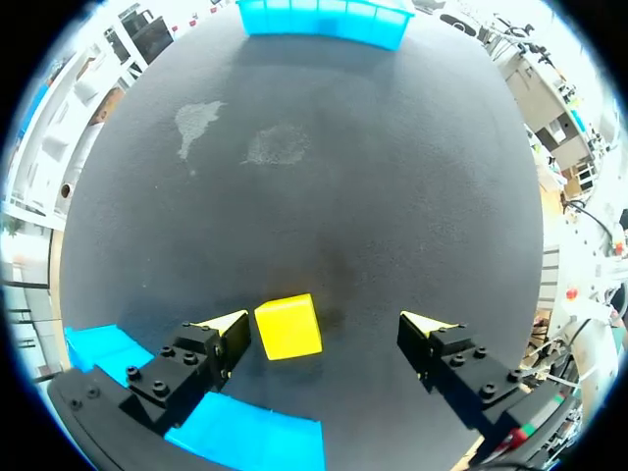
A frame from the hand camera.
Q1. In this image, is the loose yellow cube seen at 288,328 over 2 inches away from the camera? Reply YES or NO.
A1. YES

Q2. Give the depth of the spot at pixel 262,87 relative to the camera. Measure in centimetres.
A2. 15.5

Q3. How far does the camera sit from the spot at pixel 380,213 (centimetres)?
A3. 14.1

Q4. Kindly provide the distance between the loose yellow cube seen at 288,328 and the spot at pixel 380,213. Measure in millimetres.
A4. 96

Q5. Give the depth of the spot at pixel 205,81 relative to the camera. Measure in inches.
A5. 6.1

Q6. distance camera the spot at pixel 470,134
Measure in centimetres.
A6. 16.2

